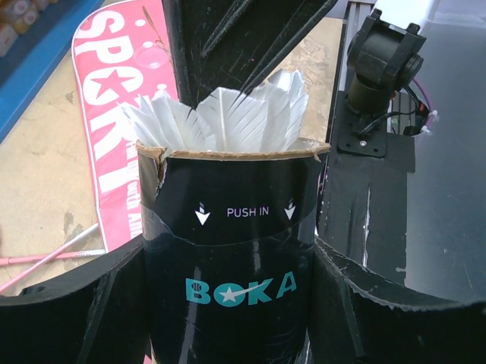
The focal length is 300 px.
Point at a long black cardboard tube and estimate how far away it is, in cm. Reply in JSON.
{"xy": [230, 218], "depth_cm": 8.1}
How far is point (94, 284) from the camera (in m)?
0.077
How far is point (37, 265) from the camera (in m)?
0.365
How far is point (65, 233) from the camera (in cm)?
39.6
